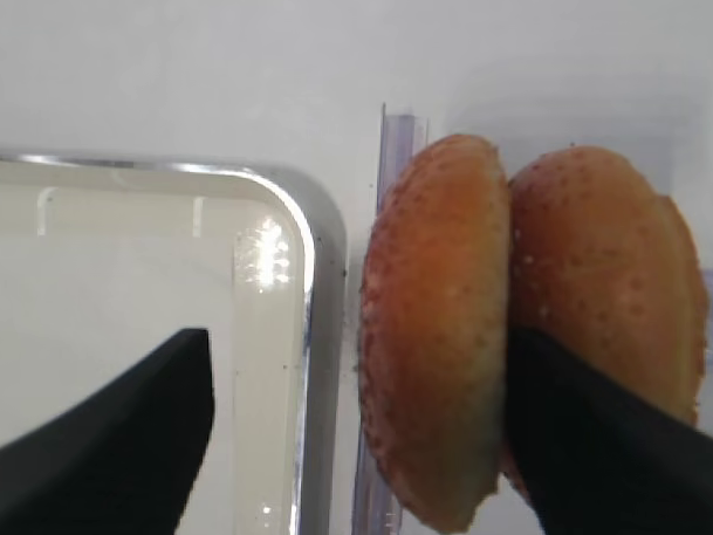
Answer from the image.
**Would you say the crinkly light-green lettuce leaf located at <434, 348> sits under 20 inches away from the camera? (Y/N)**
Not in the image

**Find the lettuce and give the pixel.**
Lettuce not visible

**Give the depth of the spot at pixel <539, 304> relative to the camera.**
Approximately 4.8 inches

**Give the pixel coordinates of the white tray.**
<295, 218>

